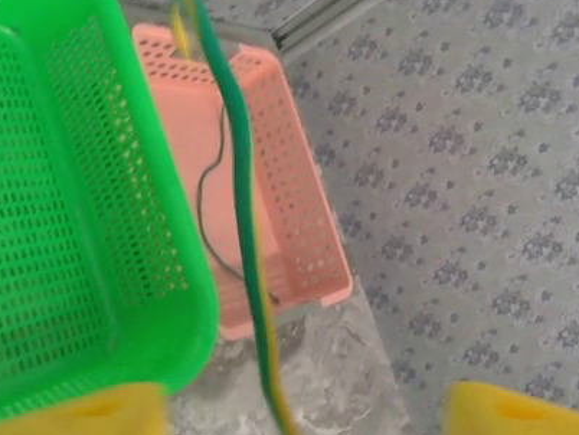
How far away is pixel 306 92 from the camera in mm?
887

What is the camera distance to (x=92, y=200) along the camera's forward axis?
49.2cm

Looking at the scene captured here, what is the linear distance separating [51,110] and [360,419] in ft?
1.618

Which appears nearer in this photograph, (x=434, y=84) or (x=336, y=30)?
(x=434, y=84)

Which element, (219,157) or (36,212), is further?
(219,157)

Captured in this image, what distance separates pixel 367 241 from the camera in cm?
85.3

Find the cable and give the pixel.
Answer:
(248, 215)

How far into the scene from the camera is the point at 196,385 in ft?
1.749

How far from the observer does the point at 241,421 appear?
559mm

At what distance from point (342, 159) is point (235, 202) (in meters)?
0.292

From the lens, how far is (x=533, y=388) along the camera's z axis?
73.2 centimetres

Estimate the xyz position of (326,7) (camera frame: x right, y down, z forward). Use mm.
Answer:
(54, -305, 812)

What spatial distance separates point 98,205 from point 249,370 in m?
0.231

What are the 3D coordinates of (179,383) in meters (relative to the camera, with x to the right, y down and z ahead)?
(-0.079, 0.119, 0.407)

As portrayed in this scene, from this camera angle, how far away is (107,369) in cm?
44.1

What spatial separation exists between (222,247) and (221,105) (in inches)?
7.11

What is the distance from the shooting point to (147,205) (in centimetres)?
46.6

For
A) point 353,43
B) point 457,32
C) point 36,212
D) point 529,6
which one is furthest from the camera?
point 353,43
